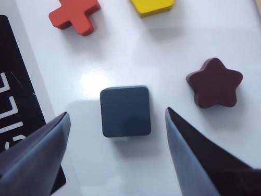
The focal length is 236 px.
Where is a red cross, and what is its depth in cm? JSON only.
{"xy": [75, 8], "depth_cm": 16.0}
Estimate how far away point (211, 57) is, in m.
0.167
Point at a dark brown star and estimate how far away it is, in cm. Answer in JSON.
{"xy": [215, 83], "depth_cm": 15.6}
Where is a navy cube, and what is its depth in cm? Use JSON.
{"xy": [125, 110], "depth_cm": 15.9}
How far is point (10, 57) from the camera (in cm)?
21.6
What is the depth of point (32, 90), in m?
0.216
